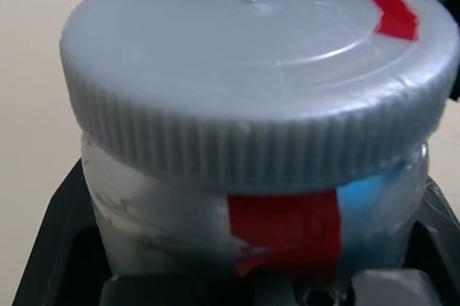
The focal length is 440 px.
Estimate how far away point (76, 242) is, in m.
0.08
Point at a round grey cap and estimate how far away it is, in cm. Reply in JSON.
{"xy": [251, 73], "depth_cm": 5.8}
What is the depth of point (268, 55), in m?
0.06
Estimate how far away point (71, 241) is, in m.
0.08
